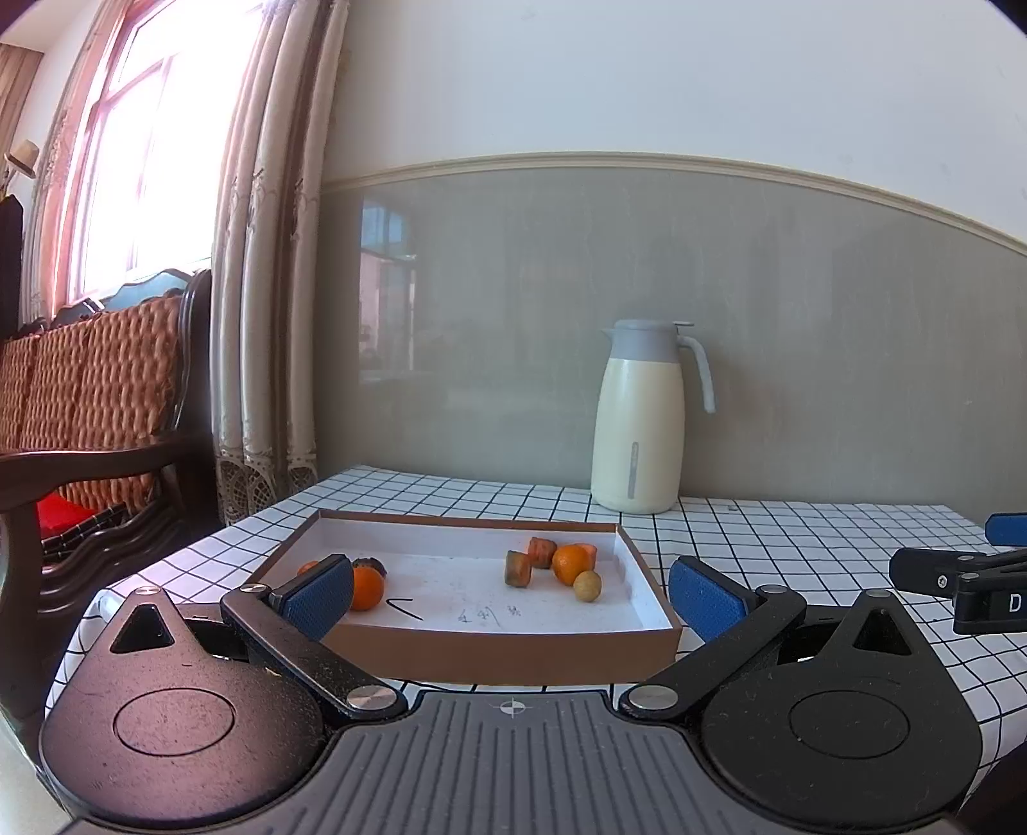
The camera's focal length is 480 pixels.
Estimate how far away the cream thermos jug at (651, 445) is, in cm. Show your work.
Actual size ≈ 27.6 cm
Opposite edges: (643, 514), (667, 320)
Size in pixels = √((667 - 643)² + (514 - 320)²) = 195 px
Distance from the camera = focal length × actual size / size in pixels = 480 × 27.6 / 195 = 67.9 cm
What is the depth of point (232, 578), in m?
0.41
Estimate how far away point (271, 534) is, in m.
0.53
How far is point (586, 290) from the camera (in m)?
0.75
